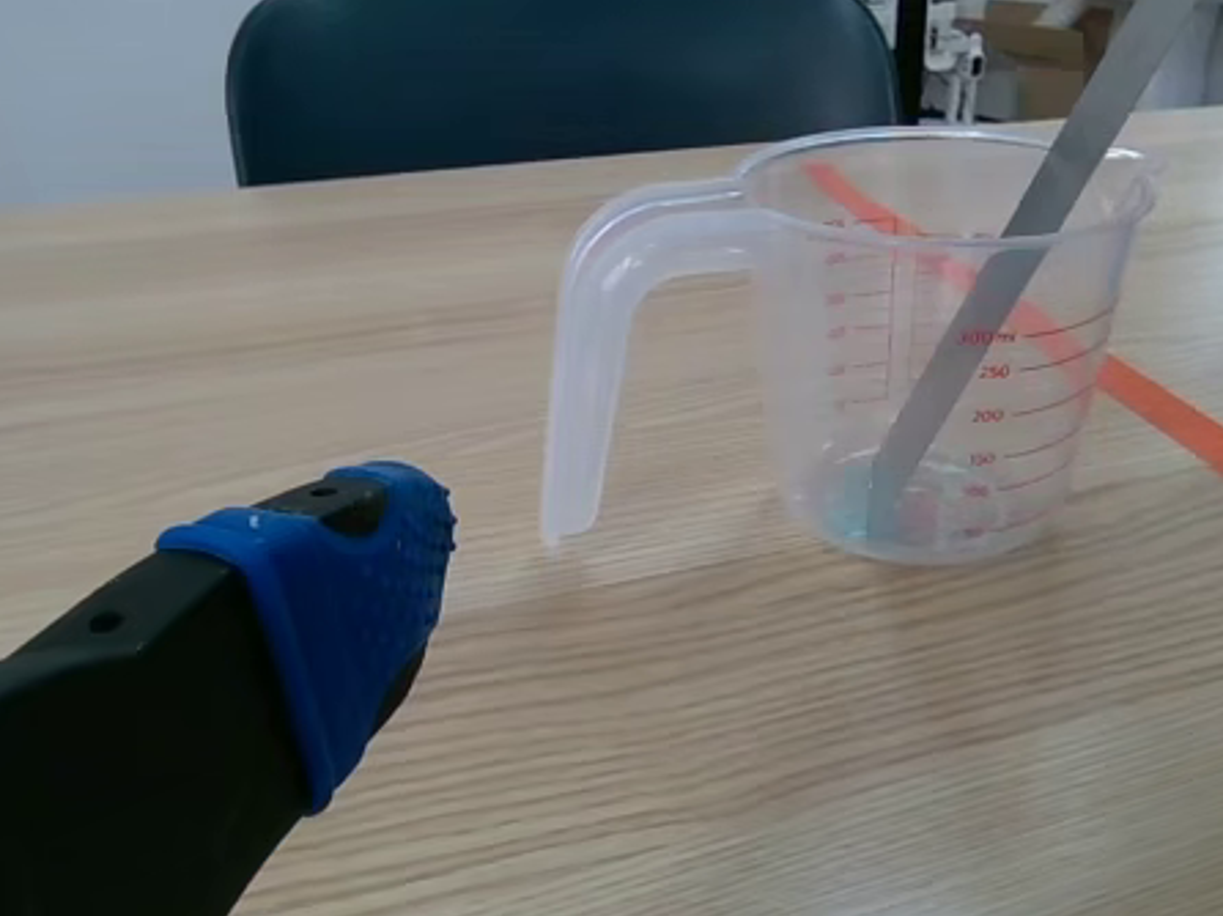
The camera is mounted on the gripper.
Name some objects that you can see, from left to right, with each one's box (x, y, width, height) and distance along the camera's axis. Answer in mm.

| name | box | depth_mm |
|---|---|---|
| clear plastic measuring cup | [543, 129, 614, 433] | 208 |
| cardboard box | [962, 0, 151, 121] | 2313 |

